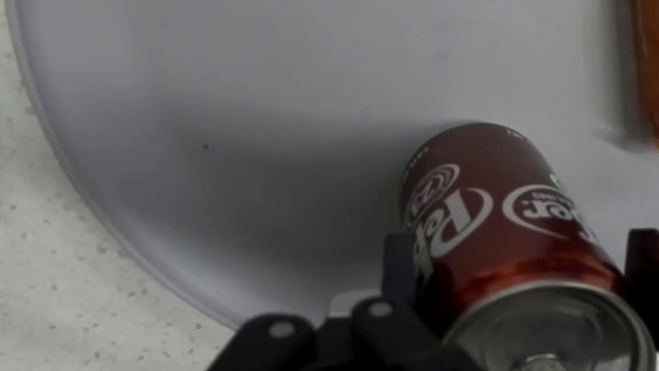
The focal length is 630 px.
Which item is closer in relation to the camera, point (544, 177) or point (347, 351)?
point (347, 351)

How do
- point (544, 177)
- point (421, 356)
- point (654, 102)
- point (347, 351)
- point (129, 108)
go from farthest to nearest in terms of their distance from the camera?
1. point (129, 108)
2. point (654, 102)
3. point (544, 177)
4. point (347, 351)
5. point (421, 356)

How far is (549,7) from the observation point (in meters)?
0.210

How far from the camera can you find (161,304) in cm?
26.4

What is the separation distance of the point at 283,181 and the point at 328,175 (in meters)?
0.017

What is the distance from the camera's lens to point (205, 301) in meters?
0.246

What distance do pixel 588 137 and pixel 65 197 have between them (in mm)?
195

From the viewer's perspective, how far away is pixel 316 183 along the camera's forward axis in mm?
239

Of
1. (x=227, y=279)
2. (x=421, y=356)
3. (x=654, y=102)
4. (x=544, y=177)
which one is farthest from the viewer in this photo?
(x=227, y=279)

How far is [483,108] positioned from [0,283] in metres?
0.198

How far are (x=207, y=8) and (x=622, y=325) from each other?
0.161 meters

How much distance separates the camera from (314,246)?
248 mm

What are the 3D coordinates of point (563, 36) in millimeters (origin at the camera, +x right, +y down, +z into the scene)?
(81, -52, 213)

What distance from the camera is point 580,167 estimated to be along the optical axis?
23.0 cm

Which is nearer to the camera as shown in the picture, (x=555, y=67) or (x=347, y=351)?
(x=347, y=351)

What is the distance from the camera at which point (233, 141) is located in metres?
0.234

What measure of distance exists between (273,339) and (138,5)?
14.5 cm

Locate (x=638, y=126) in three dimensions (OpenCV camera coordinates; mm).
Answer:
(114, -22, 222)

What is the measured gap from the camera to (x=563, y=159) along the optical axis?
0.229 m

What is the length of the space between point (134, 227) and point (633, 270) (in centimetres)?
17.2

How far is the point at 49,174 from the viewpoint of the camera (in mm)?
246

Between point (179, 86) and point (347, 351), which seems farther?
point (179, 86)

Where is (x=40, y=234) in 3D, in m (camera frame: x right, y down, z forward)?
(-0.108, 0.019, 0.255)
